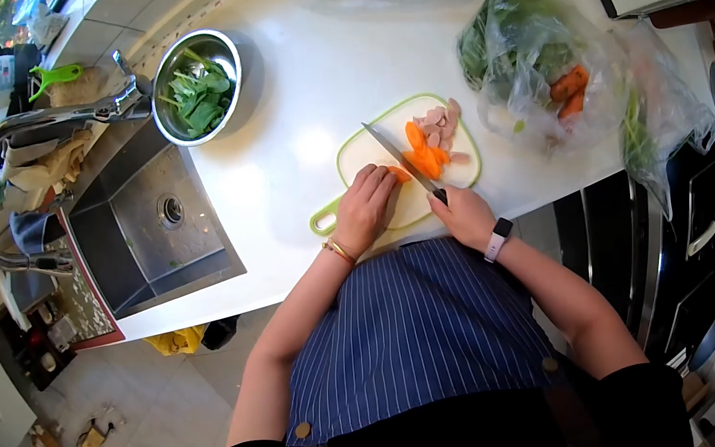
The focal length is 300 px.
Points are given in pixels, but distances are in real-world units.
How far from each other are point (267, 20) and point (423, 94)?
28.4cm

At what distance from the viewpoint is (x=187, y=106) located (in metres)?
0.401

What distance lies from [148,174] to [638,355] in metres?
1.082

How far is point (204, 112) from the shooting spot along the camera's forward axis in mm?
388

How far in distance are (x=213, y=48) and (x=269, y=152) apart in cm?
23.6

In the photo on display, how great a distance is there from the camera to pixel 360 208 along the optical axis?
393 mm

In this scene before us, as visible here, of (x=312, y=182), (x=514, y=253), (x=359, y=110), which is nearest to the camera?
(x=514, y=253)

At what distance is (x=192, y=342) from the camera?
80.9 cm

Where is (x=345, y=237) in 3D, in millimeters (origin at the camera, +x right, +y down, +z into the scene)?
(-17, 19, 418)

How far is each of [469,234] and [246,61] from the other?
1.477 ft

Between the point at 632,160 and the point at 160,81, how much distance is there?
2.837ft

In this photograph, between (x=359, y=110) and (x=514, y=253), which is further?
(x=359, y=110)

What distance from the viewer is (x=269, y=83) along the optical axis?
1.396 ft

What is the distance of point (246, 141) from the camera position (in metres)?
0.462

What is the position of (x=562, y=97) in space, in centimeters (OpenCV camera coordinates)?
(32.3, -19.9, 35.4)

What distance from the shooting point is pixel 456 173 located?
0.442 m

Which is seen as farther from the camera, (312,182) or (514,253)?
(312,182)

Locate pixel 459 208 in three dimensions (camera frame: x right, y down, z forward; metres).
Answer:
(0.140, -0.020, 0.390)

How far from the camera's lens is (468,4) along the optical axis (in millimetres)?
350

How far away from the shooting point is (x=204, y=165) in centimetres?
48.8

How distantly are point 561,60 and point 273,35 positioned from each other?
453 millimetres

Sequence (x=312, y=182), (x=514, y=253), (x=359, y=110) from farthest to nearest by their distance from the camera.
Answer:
(x=312, y=182) > (x=359, y=110) > (x=514, y=253)
